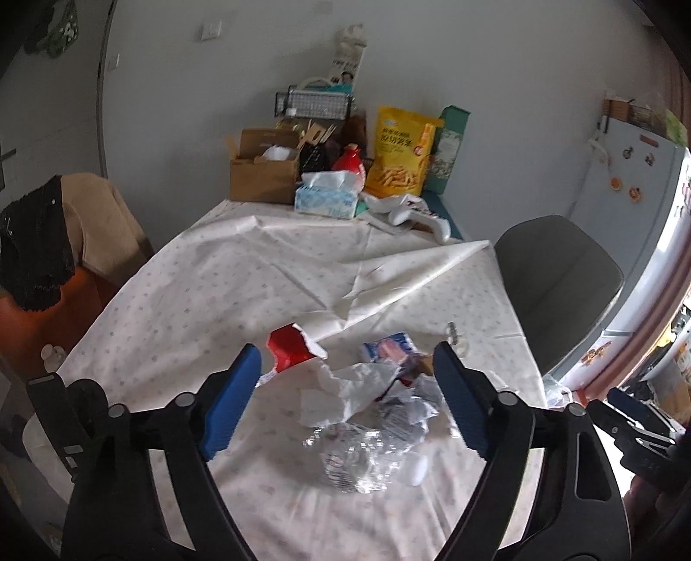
**Point to a yellow snack bag, then give the depth in centimeters.**
x=400, y=151, 74 cm

**Point to the white tablecloth, then give the depth in centimeters.**
x=207, y=298, 35 cm

**How far into the scene is the tissue box, counting from the camera (centimeters)? A rough figure will do.**
Roughly 57 cm.

**What's the depth to the blue-pink wrapper (centimeters)? A rough figure will do.**
Roughly 30 cm.

